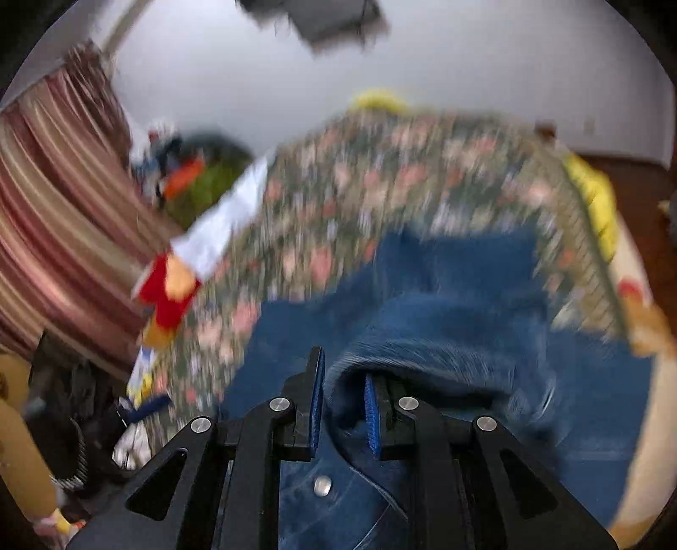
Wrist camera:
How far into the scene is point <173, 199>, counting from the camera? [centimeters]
Close to 135.0 cm.
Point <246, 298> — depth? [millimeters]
468 mm from the camera.
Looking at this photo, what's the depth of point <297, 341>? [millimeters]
Close to 338 mm.
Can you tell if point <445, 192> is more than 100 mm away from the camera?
Yes
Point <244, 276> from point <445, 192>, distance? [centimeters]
Around 39.2 cm, point to point.
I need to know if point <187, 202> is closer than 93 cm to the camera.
No
